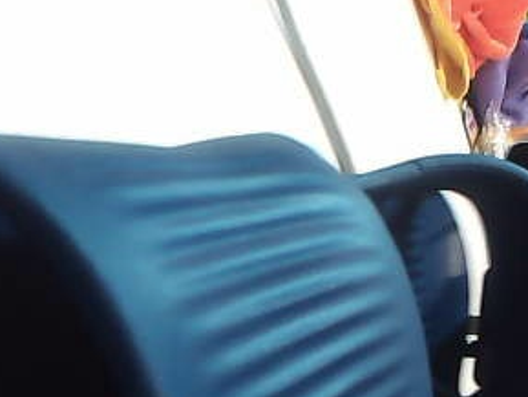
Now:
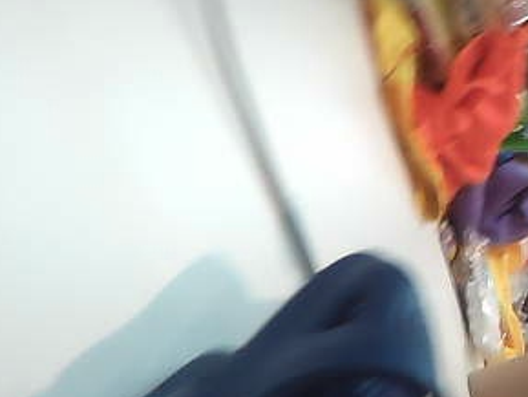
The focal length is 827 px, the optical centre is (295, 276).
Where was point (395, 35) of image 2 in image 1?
out of view
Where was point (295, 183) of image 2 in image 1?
[318, 47]
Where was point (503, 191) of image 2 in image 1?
out of view
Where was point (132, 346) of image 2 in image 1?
hidden
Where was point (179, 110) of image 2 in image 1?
out of view
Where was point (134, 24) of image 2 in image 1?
out of view
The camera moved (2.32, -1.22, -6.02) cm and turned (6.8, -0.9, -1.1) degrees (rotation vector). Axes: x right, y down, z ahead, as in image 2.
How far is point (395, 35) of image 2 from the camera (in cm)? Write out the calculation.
In image 1: out of view, so can't triangulate
Estimated depth ≈ 81.9 cm
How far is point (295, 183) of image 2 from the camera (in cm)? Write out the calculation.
In image 1: (318, 47)
Lens distortion: small
Corrected for the turn = (318, 47) rotated by (-6.8, 0.9, 1.1) degrees = (334, 150)
Disparity in x = 334 − 295 = 39 px
Pixels from centre = 334 − 295 = 39 px
Depth = (focal length × move right − pixels from centre × move ahead) ÷ disparity = (827 × 2.32 − 39 × (-6.02)) ÷ 39 = (1918.64 − (-234.78)) ÷ 39 = 2153.42 ÷ 39 = 55.2 cm
